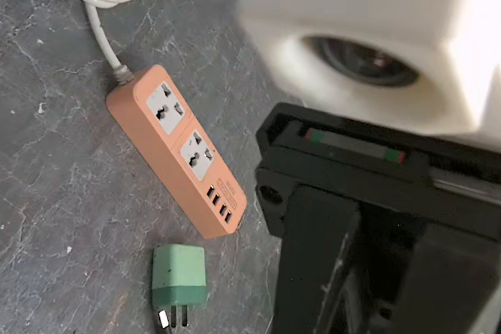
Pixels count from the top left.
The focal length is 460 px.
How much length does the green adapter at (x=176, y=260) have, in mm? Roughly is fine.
67

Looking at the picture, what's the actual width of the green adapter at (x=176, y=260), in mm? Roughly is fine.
43

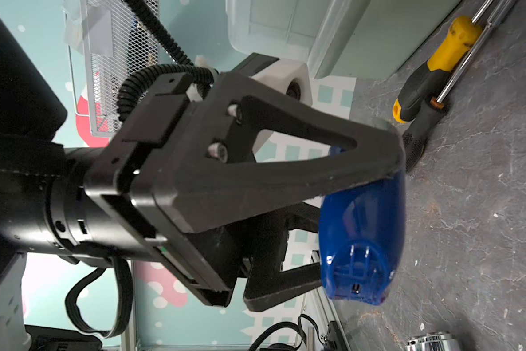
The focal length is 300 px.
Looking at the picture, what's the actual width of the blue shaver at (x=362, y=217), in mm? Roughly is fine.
31

